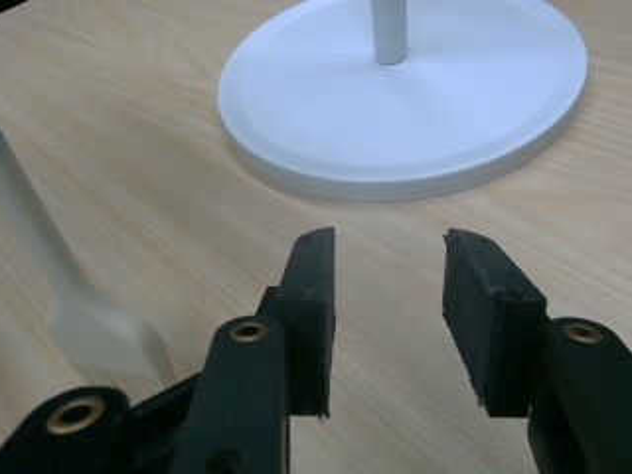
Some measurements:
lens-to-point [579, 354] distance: 0.060 m
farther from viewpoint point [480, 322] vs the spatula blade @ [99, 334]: the spatula blade @ [99, 334]
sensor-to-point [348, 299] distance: 0.169 m
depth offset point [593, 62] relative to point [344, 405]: 0.082 m
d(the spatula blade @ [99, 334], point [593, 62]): 0.283 m
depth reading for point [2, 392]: 0.176 m
